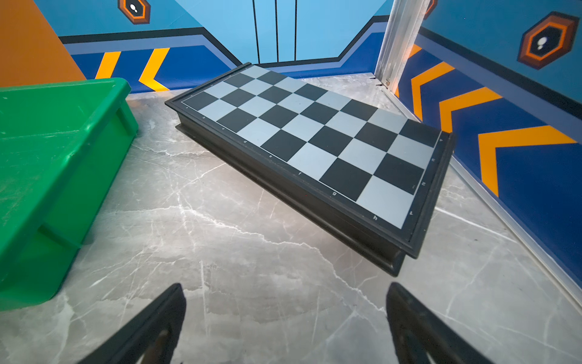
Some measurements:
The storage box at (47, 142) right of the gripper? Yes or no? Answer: no
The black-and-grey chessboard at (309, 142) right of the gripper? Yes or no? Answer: yes
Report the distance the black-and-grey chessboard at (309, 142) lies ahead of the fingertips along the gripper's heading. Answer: Still 14.6 cm.
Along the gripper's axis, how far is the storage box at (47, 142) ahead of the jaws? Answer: Roughly 20.1 cm ahead of the tips.
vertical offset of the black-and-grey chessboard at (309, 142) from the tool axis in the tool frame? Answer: Go 2.3 cm up.
